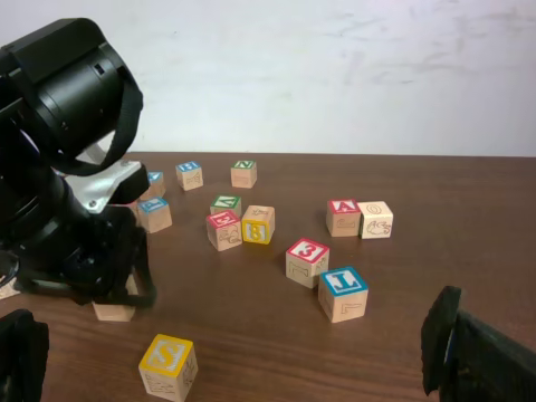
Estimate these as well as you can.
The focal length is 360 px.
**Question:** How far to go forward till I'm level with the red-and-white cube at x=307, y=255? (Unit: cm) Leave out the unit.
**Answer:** 21.3

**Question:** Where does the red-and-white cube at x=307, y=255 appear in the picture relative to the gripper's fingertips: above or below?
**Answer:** above

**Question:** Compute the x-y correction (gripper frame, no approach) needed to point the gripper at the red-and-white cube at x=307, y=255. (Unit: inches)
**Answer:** right by 3.3, down by 4.5

